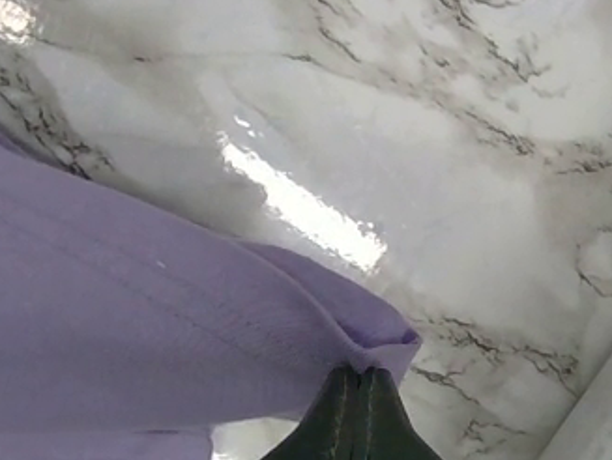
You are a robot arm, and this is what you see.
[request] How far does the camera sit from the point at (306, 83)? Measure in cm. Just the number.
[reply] 26.0
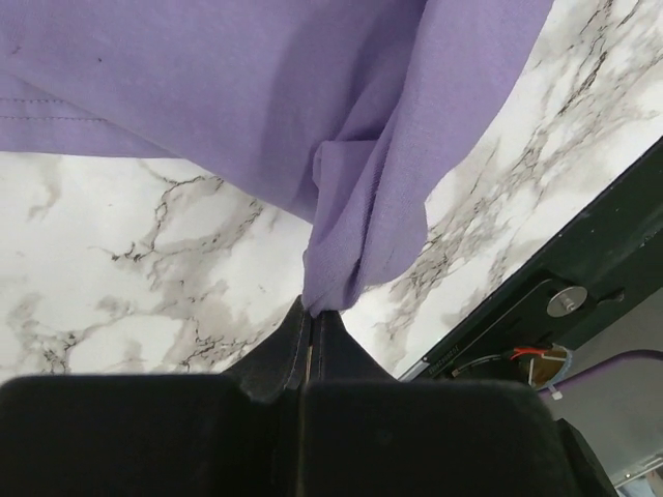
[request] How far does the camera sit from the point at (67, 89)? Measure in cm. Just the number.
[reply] 14.2
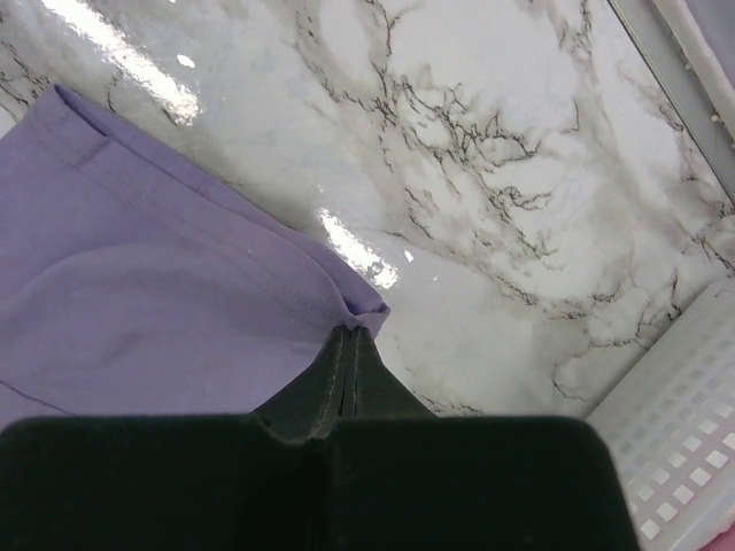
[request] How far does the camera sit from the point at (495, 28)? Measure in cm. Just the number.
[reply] 21.2
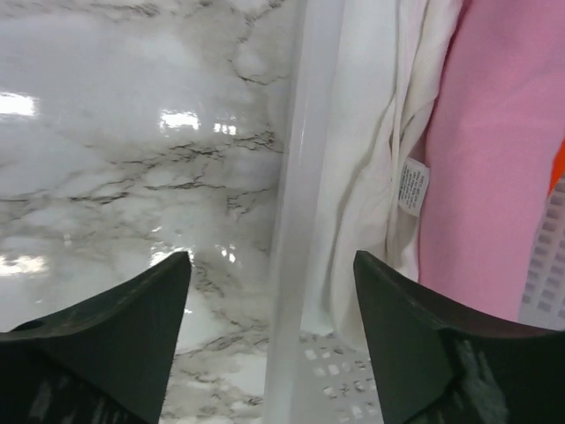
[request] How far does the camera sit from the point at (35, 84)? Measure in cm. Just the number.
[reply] 17.2
